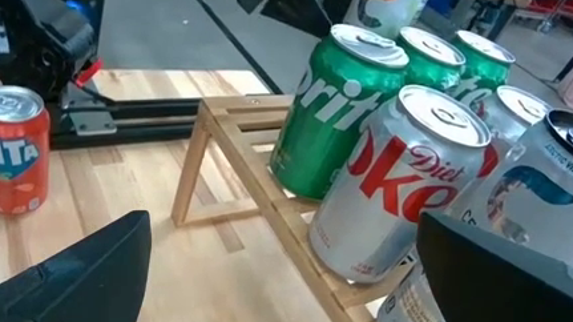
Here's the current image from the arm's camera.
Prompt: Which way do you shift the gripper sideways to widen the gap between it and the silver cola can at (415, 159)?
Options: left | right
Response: left

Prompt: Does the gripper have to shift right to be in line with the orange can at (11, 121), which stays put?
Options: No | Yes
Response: No

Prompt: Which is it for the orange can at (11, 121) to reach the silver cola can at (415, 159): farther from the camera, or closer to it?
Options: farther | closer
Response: closer

